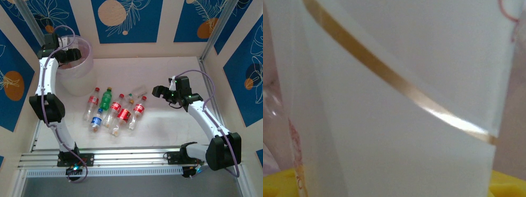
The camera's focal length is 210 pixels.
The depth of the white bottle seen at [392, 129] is 0.06 meters.
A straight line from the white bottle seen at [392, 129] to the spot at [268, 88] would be 0.18 meters long.
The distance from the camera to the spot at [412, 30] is 0.05 meters.
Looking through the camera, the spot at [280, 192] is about 0.06 meters away.
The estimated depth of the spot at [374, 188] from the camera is 0.06 meters.
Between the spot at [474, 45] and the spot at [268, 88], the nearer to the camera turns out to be the spot at [474, 45].
